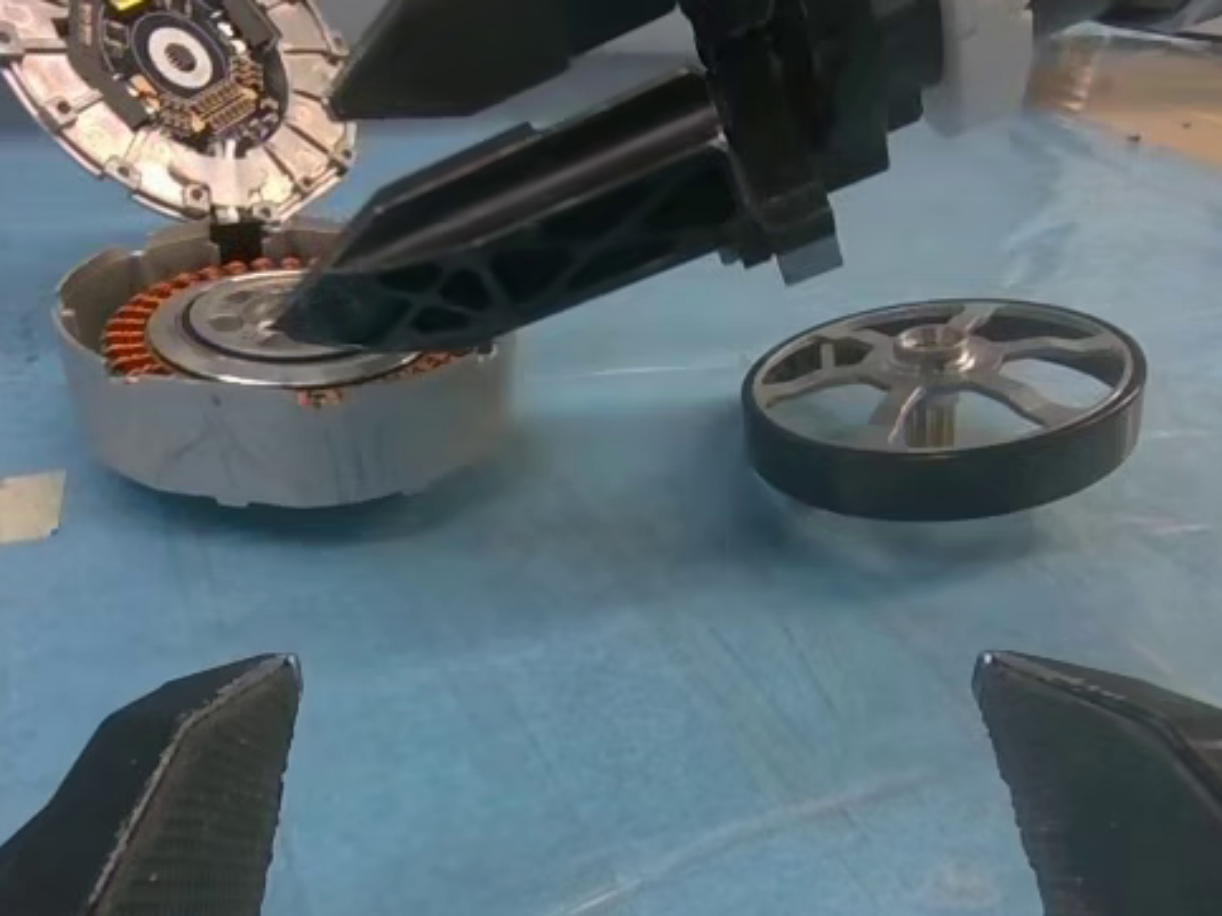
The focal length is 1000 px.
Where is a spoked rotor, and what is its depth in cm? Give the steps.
Location: (947, 459)
Endpoints: (742, 411), (1142, 411)
Apparent span = 1142 - 742 = 400 px
Physical span ~ 7.8 cm
Depth = focal length * physical span / apparent span = 1000 * 7.8 / 400 = 19.5 cm
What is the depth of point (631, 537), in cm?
20.2
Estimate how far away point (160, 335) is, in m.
0.198
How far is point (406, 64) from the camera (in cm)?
19.7
